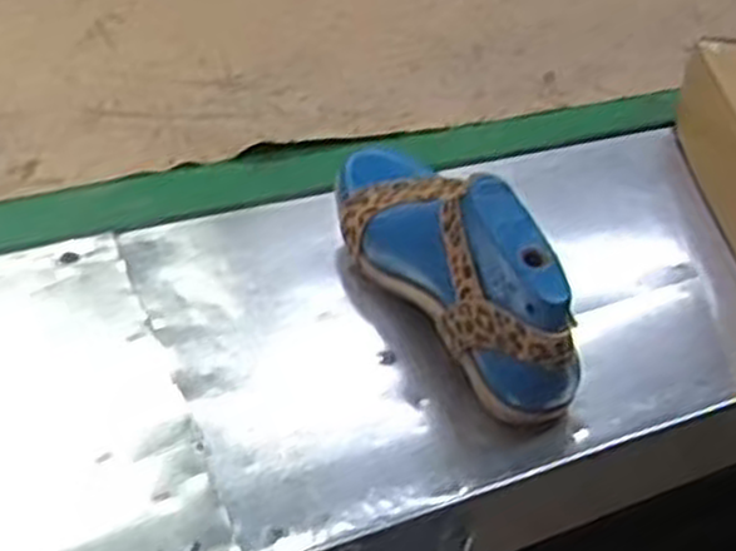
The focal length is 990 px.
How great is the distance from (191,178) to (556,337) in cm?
35.2

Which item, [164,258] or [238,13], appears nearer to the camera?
[164,258]

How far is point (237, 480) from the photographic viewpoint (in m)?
0.509

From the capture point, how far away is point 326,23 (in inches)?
37.88

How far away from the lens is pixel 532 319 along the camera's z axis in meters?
0.498

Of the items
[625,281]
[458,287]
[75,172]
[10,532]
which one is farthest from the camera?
[75,172]

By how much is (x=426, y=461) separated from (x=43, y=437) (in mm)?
198

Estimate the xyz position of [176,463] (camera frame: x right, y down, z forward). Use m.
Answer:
(-0.095, 0.095, 0.518)

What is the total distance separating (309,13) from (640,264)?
466 millimetres

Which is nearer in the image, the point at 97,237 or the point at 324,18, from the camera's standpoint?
the point at 97,237

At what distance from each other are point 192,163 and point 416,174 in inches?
7.63

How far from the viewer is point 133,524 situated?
0.489 meters

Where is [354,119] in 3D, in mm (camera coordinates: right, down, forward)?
(-10, -127, 827)

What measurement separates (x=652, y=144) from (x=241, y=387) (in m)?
0.421

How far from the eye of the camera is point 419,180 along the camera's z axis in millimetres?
651

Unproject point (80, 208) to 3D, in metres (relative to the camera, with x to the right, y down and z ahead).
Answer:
(-0.192, -0.045, 0.711)

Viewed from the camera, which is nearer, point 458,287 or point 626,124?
point 458,287

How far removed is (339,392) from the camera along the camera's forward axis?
0.563 metres

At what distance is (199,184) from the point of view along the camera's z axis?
0.739 meters

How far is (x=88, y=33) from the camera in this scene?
92.3 centimetres

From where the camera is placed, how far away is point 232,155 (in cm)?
77.8

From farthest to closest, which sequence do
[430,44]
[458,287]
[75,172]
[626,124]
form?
[430,44], [626,124], [75,172], [458,287]

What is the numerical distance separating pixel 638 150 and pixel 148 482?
47.4 cm
